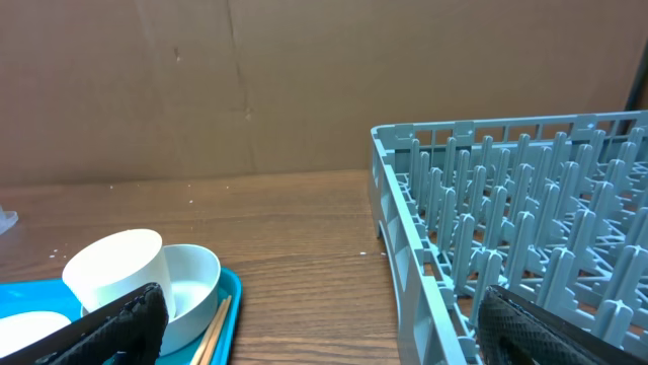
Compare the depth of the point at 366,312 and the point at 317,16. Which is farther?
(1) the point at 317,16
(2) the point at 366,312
1
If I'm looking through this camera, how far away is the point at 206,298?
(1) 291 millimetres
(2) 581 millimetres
1
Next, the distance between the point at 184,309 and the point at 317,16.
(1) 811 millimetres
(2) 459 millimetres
2
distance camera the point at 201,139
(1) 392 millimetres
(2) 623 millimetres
2
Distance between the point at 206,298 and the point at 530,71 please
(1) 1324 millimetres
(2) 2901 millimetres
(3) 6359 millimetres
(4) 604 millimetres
4
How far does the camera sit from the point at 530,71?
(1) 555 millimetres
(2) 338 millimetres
1
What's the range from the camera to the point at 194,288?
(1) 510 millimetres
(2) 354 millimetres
2
